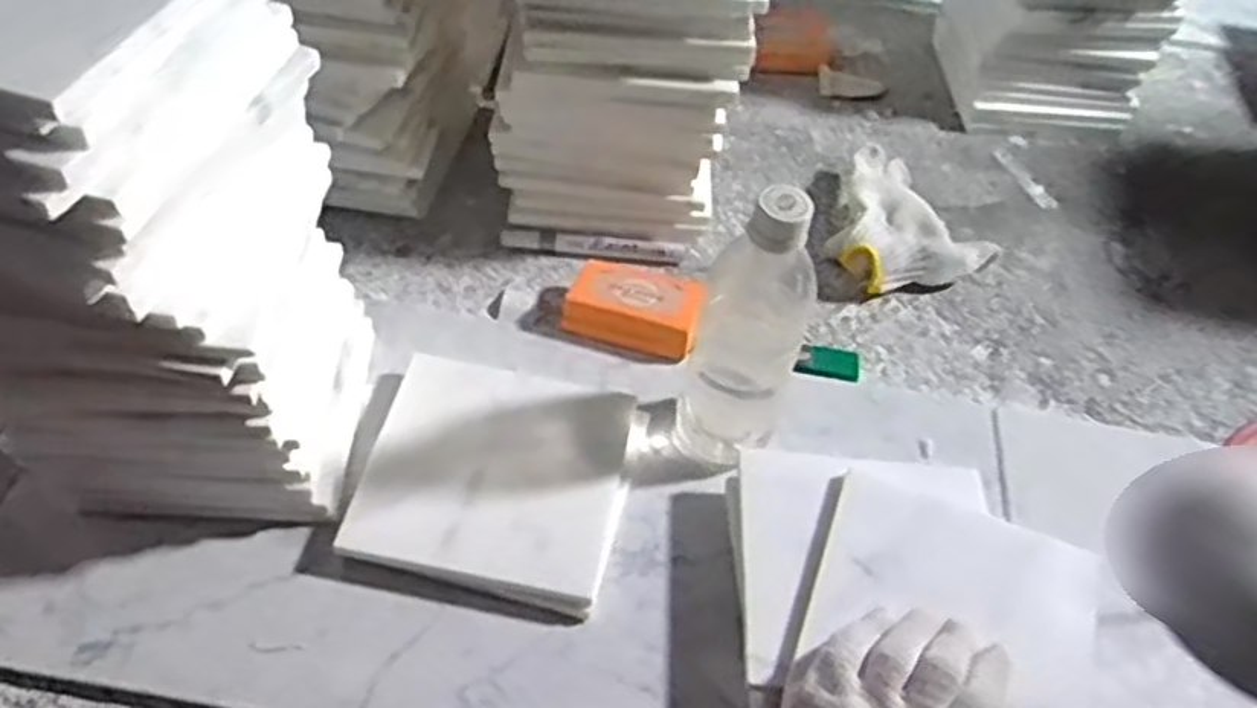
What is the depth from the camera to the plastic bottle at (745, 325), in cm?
62.2
